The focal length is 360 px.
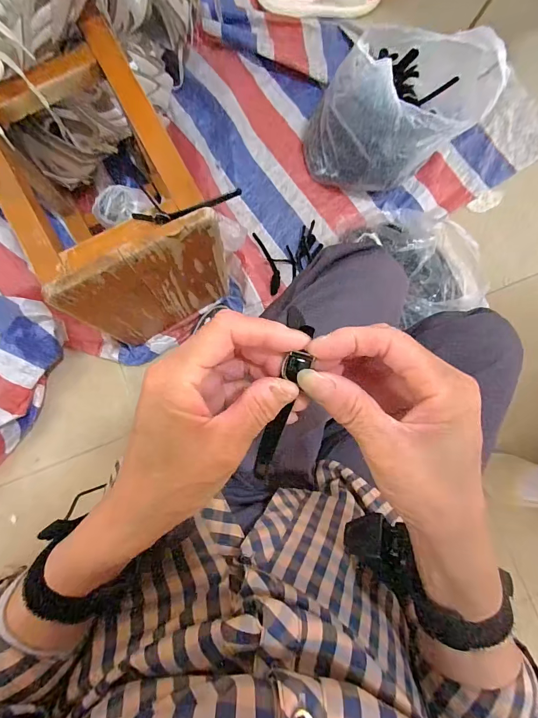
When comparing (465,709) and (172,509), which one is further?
(465,709)

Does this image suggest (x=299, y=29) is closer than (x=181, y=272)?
No

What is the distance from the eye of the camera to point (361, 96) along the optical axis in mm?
604

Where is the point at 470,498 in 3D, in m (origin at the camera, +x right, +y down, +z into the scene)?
(0.097, 0.067, 0.171)

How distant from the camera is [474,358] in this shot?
428mm

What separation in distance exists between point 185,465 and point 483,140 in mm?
974

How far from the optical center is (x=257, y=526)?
0.28 m

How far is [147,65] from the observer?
0.67m

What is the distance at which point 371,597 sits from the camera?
0.904 ft

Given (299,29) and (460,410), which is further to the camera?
(299,29)

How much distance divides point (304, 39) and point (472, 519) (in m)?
0.99

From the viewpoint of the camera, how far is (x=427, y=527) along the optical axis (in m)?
0.18

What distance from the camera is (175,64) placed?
0.74 metres

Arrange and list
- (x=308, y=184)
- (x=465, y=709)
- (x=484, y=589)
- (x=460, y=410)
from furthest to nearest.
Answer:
1. (x=308, y=184)
2. (x=465, y=709)
3. (x=484, y=589)
4. (x=460, y=410)

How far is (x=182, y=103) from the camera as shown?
2.480 ft

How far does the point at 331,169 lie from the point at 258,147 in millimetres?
171

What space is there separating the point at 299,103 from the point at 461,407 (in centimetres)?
87.7

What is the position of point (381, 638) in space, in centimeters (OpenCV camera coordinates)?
(8.0, 19.9, 25.3)

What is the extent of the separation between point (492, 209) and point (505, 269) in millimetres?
141

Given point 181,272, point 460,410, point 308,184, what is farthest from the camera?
point 308,184

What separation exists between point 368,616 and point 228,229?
544mm

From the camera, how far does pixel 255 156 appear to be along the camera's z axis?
2.540 feet

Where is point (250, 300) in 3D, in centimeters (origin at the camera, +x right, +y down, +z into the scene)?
(-3.8, -12.0, 72.8)
